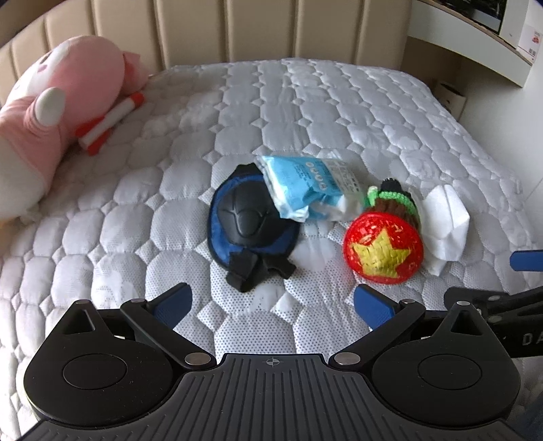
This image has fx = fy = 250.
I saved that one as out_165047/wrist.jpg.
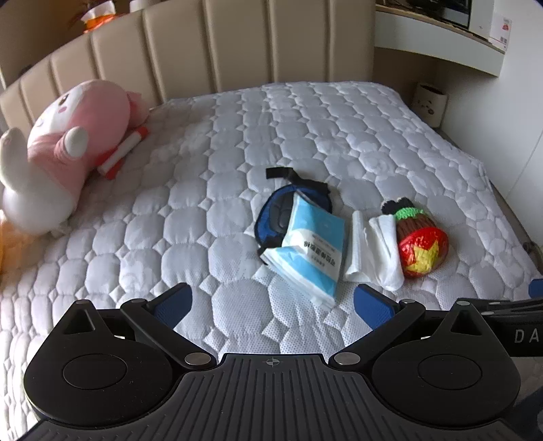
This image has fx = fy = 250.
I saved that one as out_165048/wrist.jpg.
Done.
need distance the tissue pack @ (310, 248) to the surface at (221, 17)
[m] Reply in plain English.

The 3D distance between the tissue pack @ (310, 248) and the surface at (221, 17) comes to 0.711 m.

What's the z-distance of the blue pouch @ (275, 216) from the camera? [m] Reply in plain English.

Along the camera's viewing axis, the blue pouch @ (275, 216) is 0.353 m out.

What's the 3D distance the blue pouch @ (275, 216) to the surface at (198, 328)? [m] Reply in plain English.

The distance from the blue pouch @ (275, 216) to the surface at (198, 328) is 0.180 m.

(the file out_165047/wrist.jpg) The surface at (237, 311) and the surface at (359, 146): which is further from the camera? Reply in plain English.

Of the surface at (237, 311) and the surface at (359, 146), the more remote from the camera is the surface at (359, 146).

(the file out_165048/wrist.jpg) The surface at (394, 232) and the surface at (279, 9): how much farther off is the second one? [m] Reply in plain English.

The surface at (279, 9) is farther from the camera than the surface at (394, 232) by 0.255 m.

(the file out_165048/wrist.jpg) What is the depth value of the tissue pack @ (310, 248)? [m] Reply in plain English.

Along the camera's viewing axis, the tissue pack @ (310, 248) is 0.274 m out.

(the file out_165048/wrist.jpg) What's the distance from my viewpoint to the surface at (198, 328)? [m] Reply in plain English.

As far as I can tell, the surface at (198, 328) is 0.278 m from the camera.

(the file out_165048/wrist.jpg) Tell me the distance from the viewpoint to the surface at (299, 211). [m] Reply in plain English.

In camera coordinates, the surface at (299, 211) has a depth of 0.310 m.

